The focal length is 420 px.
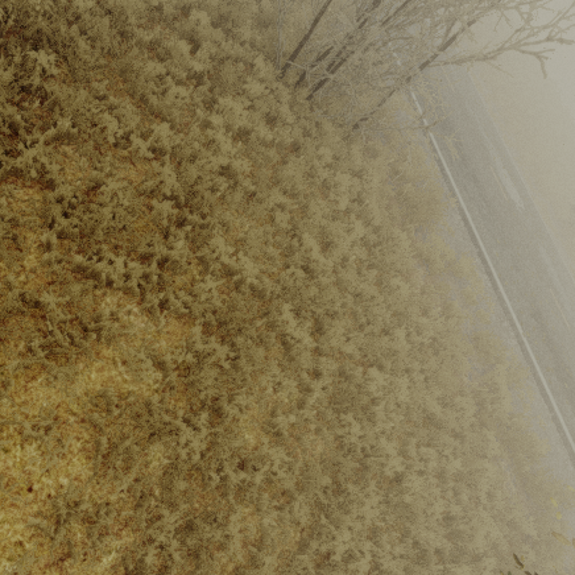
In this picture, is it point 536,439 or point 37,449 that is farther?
point 536,439

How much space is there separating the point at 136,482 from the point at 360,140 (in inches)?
368

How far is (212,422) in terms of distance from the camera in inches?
233

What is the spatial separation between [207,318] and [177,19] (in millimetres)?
6660

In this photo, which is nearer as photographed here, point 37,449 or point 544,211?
point 37,449

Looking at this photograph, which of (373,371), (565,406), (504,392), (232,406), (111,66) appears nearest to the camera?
(232,406)

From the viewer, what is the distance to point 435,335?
976 cm

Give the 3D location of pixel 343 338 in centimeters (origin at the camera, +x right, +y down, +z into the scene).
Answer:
(95, 87, 748)

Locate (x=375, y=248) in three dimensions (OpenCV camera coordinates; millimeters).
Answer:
(2055, -951, 10205)

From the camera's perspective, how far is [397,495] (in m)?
7.52

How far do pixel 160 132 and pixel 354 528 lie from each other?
666 cm

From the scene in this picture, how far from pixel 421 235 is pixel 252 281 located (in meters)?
6.34

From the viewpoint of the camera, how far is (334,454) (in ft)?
21.6

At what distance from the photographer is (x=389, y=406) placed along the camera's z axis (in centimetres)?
807

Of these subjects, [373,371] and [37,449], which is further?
[373,371]

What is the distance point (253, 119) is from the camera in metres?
8.53

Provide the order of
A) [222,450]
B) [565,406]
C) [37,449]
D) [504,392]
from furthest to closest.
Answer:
[565,406], [504,392], [222,450], [37,449]

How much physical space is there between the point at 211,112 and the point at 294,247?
3.02 metres

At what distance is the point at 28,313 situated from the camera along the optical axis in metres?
4.68

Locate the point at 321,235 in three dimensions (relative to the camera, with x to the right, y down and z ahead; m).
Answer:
(0.66, -1.08, 8.64)

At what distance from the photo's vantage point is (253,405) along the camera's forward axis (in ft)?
21.2

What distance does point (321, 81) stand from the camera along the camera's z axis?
9.87m

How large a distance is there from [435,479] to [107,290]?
21.7 feet
